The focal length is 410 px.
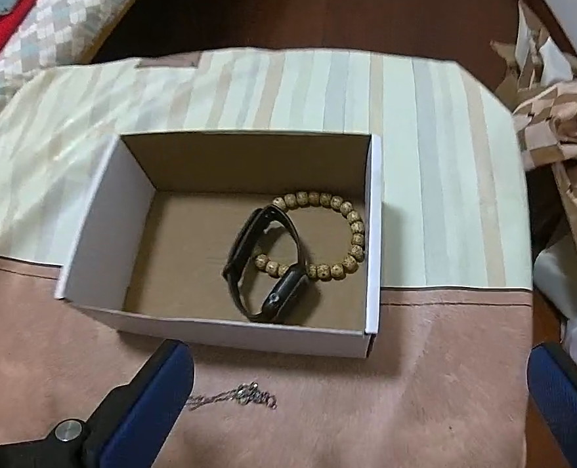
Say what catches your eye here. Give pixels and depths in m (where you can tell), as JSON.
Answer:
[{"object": "cardboard box", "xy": [100, 236], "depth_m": 0.247}, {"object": "beaded bracelet", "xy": [338, 205]}, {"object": "black wristband", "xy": [264, 265], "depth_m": 0.272}, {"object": "pink worktop", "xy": [396, 439], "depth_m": 0.214}]

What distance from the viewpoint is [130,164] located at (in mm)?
275

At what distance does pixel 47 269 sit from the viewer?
0.988 ft

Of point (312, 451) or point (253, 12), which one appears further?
point (253, 12)

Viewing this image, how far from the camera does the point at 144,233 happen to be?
301 mm

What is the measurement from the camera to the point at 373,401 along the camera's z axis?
22.7cm

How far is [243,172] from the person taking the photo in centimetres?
28.2

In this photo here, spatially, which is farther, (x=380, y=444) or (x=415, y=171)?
(x=415, y=171)

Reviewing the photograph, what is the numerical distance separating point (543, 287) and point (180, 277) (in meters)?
0.642

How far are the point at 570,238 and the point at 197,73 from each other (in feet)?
2.042

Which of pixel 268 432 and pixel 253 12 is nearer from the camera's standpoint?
pixel 268 432

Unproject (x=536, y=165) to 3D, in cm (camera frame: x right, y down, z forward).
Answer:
(36.0, -10.2, 50.8)

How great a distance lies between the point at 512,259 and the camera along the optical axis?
254mm

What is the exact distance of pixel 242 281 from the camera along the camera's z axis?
27.2cm

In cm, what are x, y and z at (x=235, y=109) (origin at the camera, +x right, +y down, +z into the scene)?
(-4.9, -11.0, 34.7)

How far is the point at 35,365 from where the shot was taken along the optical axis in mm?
264

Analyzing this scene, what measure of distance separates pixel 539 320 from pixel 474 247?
52.1 centimetres

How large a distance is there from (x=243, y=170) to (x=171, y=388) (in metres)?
0.203
